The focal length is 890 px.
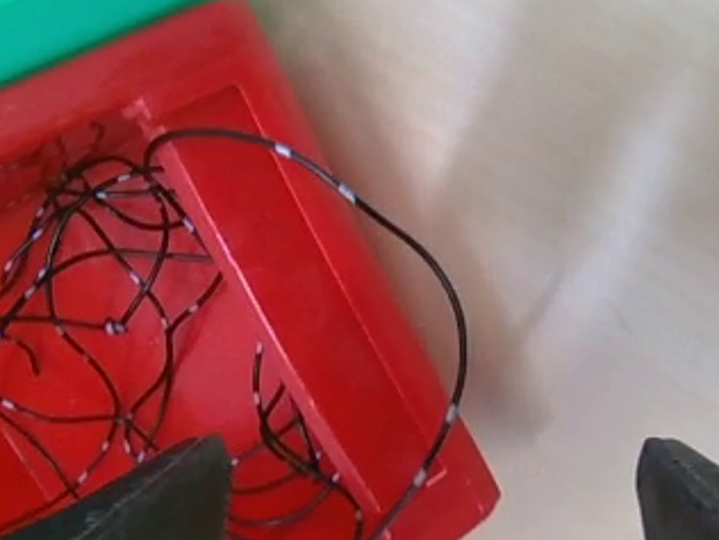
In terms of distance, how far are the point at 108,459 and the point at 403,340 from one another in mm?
131

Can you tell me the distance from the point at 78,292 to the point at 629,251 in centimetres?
15.4

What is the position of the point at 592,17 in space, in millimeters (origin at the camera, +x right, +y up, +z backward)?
(46, 49, -175)

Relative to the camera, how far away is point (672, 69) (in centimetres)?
17.1

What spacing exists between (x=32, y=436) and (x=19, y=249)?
6.1 cm

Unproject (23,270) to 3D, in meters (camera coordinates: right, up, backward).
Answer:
(-0.094, -0.001, -0.265)

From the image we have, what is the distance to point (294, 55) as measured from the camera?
20.7 cm

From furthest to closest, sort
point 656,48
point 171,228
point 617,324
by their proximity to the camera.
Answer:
point 171,228
point 617,324
point 656,48

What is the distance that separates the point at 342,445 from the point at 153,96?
0.077 meters

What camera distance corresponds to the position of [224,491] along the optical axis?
5.92 inches

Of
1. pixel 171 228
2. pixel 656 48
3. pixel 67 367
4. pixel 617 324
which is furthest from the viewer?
pixel 67 367

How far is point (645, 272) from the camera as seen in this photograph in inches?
7.41

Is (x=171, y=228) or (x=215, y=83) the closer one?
(x=215, y=83)

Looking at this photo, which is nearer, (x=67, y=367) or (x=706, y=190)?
(x=706, y=190)

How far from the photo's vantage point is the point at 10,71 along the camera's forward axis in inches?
6.46

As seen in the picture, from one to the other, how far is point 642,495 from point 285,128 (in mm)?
97

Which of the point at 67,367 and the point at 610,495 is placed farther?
the point at 67,367

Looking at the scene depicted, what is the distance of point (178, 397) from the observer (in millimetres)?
259

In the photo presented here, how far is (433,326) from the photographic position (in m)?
0.216

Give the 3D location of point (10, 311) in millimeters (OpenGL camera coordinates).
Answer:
(-101, -13, -272)

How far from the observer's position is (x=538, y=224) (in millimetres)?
195

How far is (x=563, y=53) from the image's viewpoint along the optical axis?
0.180 metres

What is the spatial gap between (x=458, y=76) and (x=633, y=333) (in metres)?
0.068
